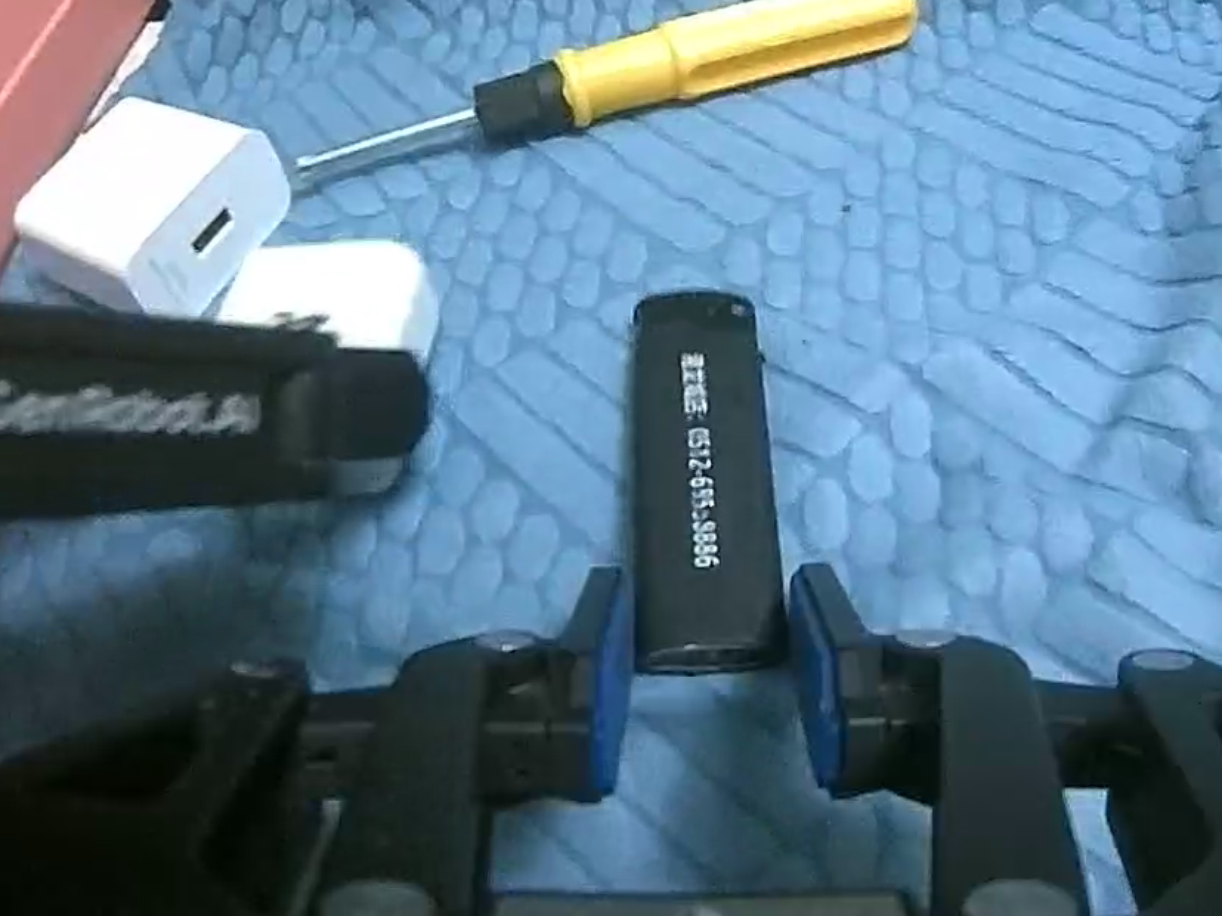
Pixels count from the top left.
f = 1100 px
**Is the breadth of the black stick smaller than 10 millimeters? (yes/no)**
No.

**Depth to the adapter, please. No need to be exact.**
Roughly 226 millimeters from the viewpoint.

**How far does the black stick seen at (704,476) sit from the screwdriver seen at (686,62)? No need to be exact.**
I'd say 123 millimeters.

